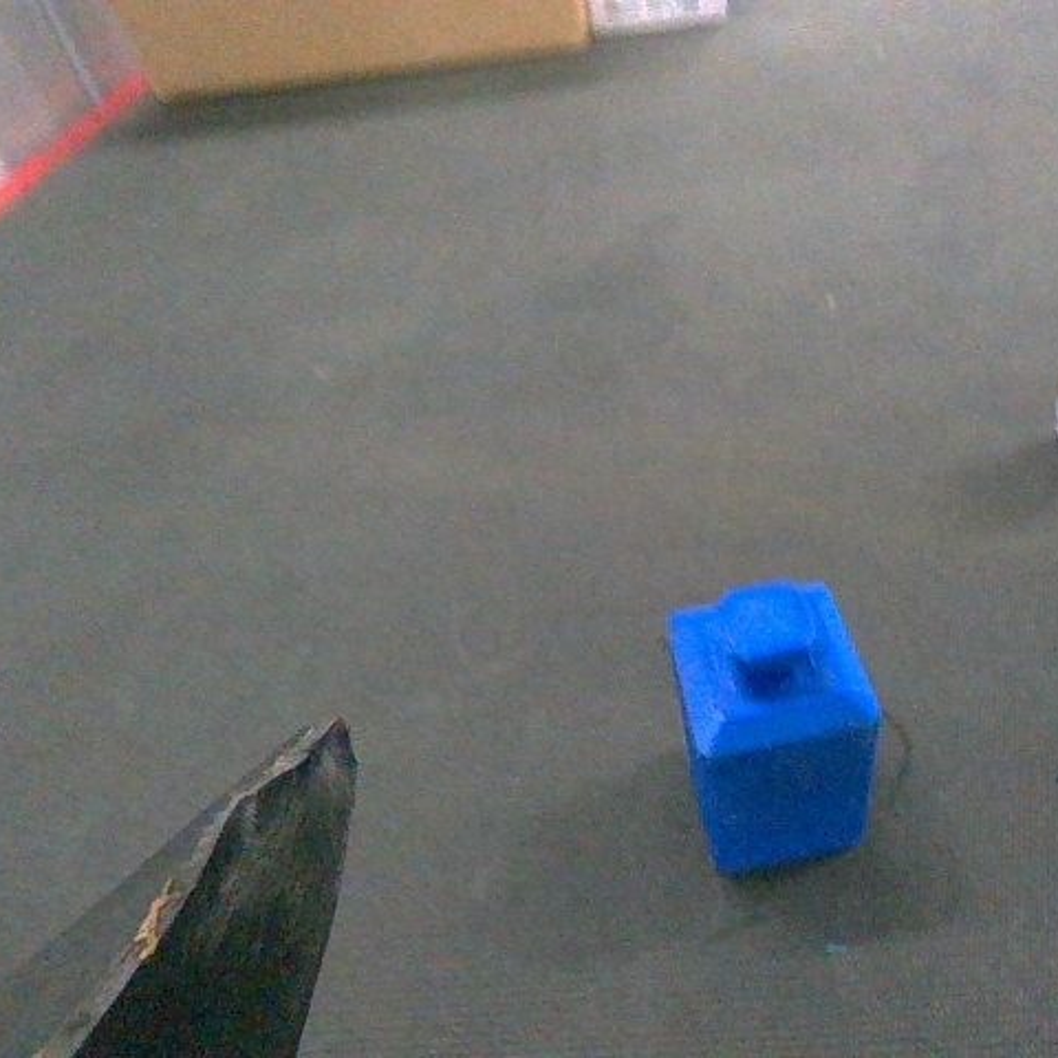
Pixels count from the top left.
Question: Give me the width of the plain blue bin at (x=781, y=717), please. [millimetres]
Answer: about 46 mm

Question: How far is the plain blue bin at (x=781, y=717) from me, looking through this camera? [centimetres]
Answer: about 21.1 cm

